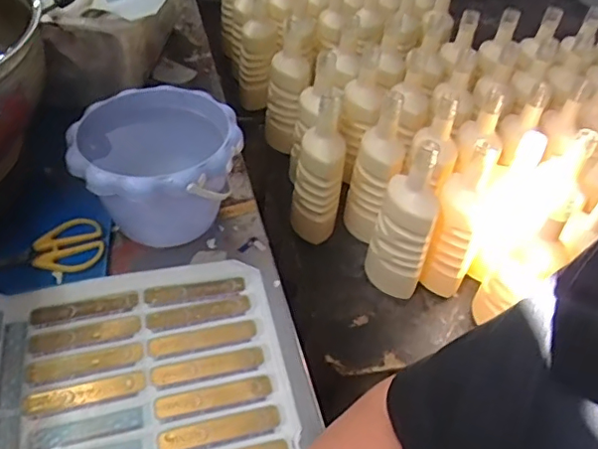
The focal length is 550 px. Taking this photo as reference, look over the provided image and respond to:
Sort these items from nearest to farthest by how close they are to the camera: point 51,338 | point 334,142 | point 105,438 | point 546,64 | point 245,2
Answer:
point 105,438 → point 51,338 → point 334,142 → point 546,64 → point 245,2

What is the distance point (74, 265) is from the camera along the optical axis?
53.5cm

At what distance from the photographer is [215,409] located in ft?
1.464

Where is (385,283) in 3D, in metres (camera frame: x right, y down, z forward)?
(0.134, 0.091, 0.850)

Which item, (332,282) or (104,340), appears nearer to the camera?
(104,340)

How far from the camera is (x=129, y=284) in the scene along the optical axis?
1.730ft

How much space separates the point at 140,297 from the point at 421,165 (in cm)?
39.3

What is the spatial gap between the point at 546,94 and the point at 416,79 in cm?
22.3

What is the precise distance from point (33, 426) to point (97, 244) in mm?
179

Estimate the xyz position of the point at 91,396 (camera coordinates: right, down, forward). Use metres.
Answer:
(-0.169, 0.141, 0.453)

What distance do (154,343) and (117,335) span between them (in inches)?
1.39

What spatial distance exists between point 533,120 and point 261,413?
68.8 centimetres

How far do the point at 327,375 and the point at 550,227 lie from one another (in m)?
0.385

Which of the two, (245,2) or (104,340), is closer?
(104,340)

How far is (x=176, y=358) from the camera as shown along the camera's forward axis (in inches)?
18.82

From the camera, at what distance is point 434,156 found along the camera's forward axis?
0.704 meters

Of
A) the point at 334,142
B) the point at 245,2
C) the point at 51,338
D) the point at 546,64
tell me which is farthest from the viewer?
the point at 245,2

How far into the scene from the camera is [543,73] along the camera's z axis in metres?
1.054

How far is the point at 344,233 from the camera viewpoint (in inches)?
37.69

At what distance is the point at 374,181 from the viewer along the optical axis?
0.857 m

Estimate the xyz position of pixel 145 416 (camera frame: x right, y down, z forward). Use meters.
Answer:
(-0.122, 0.153, 0.441)

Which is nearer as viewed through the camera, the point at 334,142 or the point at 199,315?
the point at 199,315

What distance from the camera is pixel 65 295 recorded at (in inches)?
20.39
